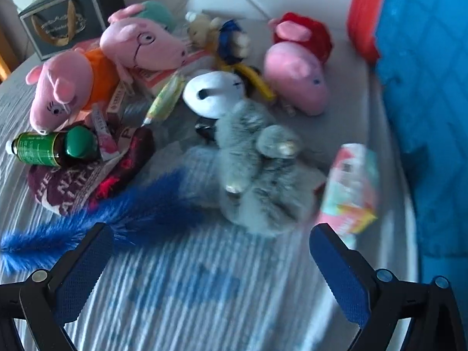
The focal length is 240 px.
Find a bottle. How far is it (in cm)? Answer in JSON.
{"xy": [67, 148], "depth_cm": 26.9}
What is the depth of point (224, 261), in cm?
23.4
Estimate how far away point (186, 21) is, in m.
0.54
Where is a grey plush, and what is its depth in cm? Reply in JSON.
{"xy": [266, 194], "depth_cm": 22.4}
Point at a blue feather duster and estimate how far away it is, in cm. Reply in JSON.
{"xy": [149, 215], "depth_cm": 23.9}
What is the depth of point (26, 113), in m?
0.40
